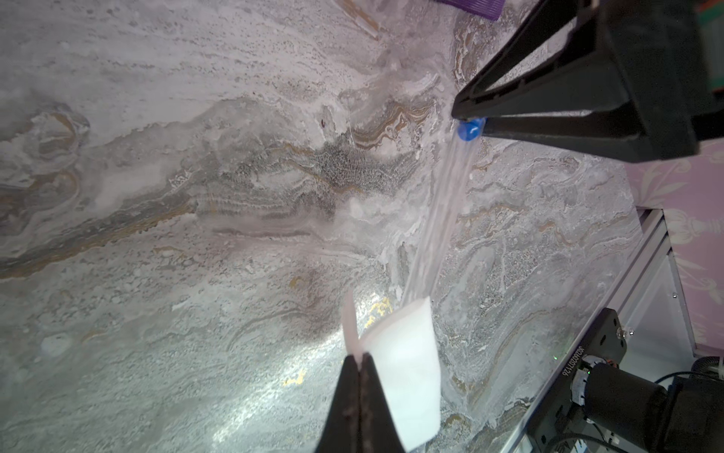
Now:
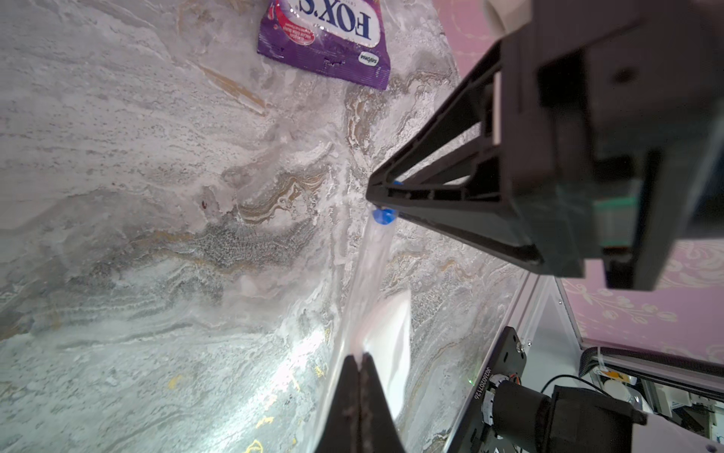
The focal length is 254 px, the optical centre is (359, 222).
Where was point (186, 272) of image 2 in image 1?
[307, 185]
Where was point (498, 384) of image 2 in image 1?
[593, 365]
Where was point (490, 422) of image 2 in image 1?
[580, 402]
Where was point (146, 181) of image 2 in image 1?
[278, 93]
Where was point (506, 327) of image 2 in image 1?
[605, 309]
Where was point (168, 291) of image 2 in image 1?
[292, 199]
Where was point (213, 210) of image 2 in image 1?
[330, 129]
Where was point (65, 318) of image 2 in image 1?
[218, 207]
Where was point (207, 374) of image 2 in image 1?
[320, 282]
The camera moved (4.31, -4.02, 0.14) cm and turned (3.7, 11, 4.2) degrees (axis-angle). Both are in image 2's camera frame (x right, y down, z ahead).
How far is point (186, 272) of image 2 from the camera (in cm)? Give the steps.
In image 1: (307, 185)
Lens distortion: small
Without the rotation = (307, 185) rotated by (-3.7, -11, -4.2) degrees = (252, 206)
Shift in x = 252 - 186 = 66 px
Pixels from centre = 252 - 359 = -107 px
Depth = (focal length · move right - pixels from centre · move ahead) / shift = (254 · 4.31 - (-107) · 0.14) / 66 = (1094.74 - (-14.98)) / 66 = 1109.72 / 66 = 16.8 cm
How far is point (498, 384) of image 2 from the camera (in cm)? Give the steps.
In image 1: (593, 365)
Lens distortion: small, but non-square pixels can throw off triangulation
Estimated depth ≈ 33.3 cm
